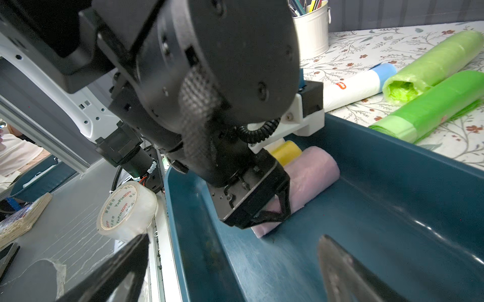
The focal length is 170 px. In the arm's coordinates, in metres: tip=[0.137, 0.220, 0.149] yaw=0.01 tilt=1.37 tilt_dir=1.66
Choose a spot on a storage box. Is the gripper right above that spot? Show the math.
Storage box: at (392, 170)
Where the gripper would land: below the image
Error right in the image ≈ 0.143 m
Error up in the image ≈ 0.086 m
Image right, in the arm's axes = (cos(yaw), sin(yaw)) = (cos(0.01), sin(0.01)) = (1.000, 0.010)
Image up, in the arm's axes = (-sin(yaw), cos(yaw)) = (-0.010, 1.000)
Move = error right × image right + error up × image up = 0.143 × (1.000, 0.010) + 0.086 × (-0.010, 1.000) = (0.142, 0.087) m
Goal = tip + move = (0.137, 0.220) + (0.142, 0.087) = (0.279, 0.307) m
Distance to move = √(0.142² + 0.087²) = 0.167 m
Lined up (within 0.02 m)? 0.167 ≥ 0.02, so no
